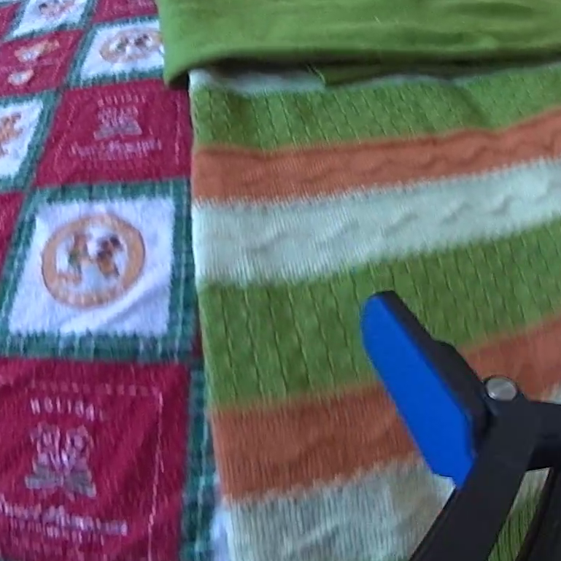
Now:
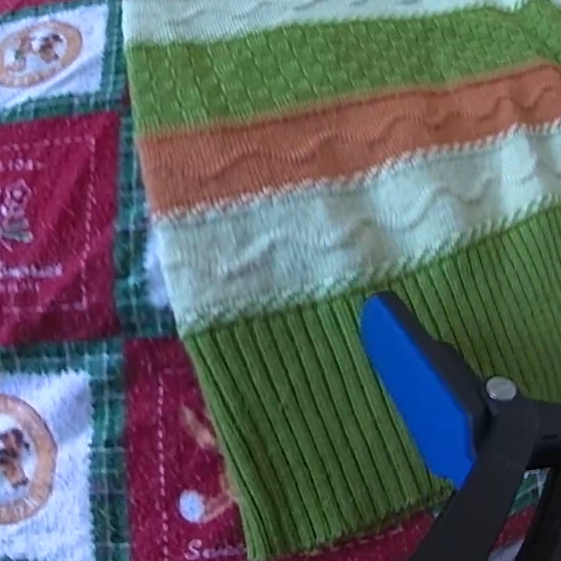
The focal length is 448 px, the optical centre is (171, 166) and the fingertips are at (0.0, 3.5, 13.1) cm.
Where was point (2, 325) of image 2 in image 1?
out of view
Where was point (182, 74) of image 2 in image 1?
[261, 330]
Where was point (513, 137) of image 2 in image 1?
out of view
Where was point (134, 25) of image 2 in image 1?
[207, 253]
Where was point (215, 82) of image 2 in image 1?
[296, 343]
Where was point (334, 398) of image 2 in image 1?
out of view
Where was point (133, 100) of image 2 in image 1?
[205, 357]
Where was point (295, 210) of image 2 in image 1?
[362, 498]
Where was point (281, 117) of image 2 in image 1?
[361, 390]
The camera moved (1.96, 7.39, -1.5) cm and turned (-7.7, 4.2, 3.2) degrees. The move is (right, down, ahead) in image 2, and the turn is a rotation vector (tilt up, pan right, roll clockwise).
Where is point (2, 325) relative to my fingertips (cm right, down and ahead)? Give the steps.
Match in image 1: out of view, so can't triangulate
Estimated depth ≈ 13.9 cm
Right of the camera ≈ -5.8 cm
Down from the camera ≈ 5.5 cm
From the fingertips = (right, down, depth) - fingertips = (-5.8, 5.5, 13.9) - (0.0, 3.5, 13.1) = (-5.8, 2.0, 0.8) cm
Would closing now pinch that exact spot? no
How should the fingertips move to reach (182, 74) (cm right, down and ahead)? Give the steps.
Match in image 1: (261, 330)
Lens distortion: large, but it mostly cancels out here
With the camera's turn undone = (261, 330) rotated by (7.7, -4.2, -3.2) degrees = (231, 259)
Shift in y = 259 - 74 = 185 px
Pixels from centre = 259 - 166 = 93 px
Depth = (focal length * move down - pixels from centre * move ahead) / shift = (448 * 7.39 - 93 * (-1.5)) / 185 = (3310.72 - (-139.5)) / 185 = 3450.22 / 185 = 18.6 cm
Right of the camera = (x - centre x) * depth / focal length = (182 - 171) * 18.6 / 448 = 0.5 cm
Down from the camera = (y - centre y) * depth / focal length = (74 - 166) * 18.6 / 448 = -3.8 cm
From the fingertips = (right, down, depth) - fingertips = (0.5, -3.8, 18.6) - (0.0, 3.5, 13.1) = (0.5, -7.3, 5.5) cm
Would closing now pinch that exact spot? no
